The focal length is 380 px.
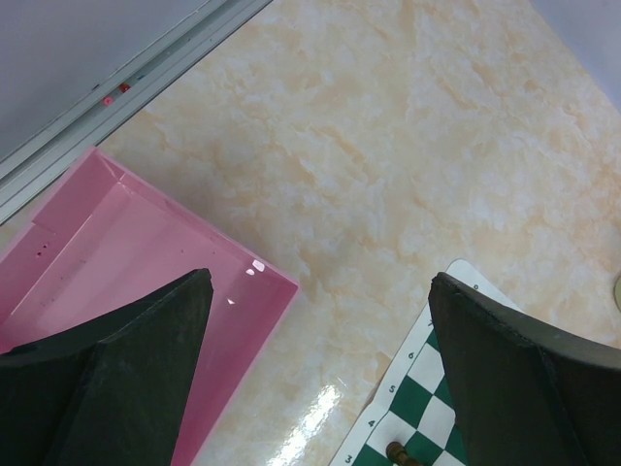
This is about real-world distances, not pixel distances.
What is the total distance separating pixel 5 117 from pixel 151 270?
15.9cm

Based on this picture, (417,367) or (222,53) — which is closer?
(222,53)

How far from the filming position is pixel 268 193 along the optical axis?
1.131 feet

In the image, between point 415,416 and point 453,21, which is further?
point 453,21

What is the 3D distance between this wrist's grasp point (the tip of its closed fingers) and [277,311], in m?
0.140

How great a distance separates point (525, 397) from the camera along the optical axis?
7.9 cm

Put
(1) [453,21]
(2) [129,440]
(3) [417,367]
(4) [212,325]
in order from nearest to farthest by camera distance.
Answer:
1. (2) [129,440]
2. (4) [212,325]
3. (3) [417,367]
4. (1) [453,21]

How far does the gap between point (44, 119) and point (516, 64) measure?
50.4 centimetres

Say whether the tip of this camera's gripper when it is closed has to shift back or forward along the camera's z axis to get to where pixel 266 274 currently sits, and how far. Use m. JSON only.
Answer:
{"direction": "forward", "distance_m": 0.178}

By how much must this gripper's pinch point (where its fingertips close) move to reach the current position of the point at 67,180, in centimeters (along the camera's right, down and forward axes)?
(-15.4, -5.2, 8.3)

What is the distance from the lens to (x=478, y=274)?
0.402m

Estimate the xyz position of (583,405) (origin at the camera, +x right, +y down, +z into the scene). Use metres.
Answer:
(0.044, 0.028, 0.061)

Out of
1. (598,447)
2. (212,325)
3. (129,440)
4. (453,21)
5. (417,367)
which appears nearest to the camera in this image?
(598,447)

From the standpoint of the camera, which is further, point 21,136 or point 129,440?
point 21,136

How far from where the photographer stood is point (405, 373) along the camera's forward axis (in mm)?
365

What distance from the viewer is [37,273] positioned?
0.890 ft

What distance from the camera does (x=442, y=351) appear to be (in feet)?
0.433

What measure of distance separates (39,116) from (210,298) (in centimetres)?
28.1

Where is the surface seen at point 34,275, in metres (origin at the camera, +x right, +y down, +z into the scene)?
(-0.202, 0.030, 0.269)

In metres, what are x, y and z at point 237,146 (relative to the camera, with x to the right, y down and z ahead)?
(-0.070, -0.079, 0.341)

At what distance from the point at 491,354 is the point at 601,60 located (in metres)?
0.561

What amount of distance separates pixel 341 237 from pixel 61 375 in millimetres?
304

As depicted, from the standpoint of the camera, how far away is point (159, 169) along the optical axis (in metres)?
0.320

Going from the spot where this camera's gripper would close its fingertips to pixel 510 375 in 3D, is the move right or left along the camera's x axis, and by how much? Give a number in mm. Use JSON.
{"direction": "right", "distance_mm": 43}

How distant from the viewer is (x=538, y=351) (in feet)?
0.247

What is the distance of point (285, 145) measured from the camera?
0.354m

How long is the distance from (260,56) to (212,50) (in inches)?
1.71
